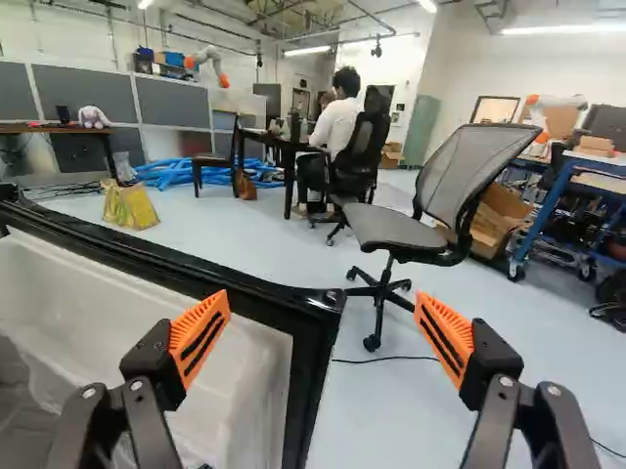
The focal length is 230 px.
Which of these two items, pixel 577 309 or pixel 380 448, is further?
pixel 577 309

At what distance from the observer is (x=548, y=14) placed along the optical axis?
184.93 inches

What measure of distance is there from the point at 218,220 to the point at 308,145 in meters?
1.099

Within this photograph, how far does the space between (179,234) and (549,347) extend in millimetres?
2600

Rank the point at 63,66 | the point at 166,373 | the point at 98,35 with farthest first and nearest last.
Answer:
the point at 98,35
the point at 63,66
the point at 166,373

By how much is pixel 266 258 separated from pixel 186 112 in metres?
2.681

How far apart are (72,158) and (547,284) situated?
4.738m

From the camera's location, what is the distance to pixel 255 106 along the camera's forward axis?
3.694m

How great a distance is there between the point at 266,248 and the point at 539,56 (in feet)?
25.358

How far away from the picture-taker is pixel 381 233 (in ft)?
3.327

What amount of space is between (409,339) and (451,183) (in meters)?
0.808

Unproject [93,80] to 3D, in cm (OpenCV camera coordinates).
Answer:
(-241.9, -172.3, 237.0)

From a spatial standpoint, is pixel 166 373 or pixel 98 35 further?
pixel 98 35

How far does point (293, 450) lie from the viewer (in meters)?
0.252

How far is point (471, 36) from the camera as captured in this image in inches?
227.79

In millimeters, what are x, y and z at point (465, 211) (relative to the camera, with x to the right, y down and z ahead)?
(573, -130, 937)

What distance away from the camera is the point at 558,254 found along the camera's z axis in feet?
7.736

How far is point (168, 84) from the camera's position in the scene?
2.832 metres

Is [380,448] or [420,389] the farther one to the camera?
[420,389]

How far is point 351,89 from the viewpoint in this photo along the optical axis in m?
1.836

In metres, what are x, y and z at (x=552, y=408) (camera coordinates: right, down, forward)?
(0.092, 0.066, 0.090)

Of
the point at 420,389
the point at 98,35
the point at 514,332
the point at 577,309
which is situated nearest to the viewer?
the point at 420,389

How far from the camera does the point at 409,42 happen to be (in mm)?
5701
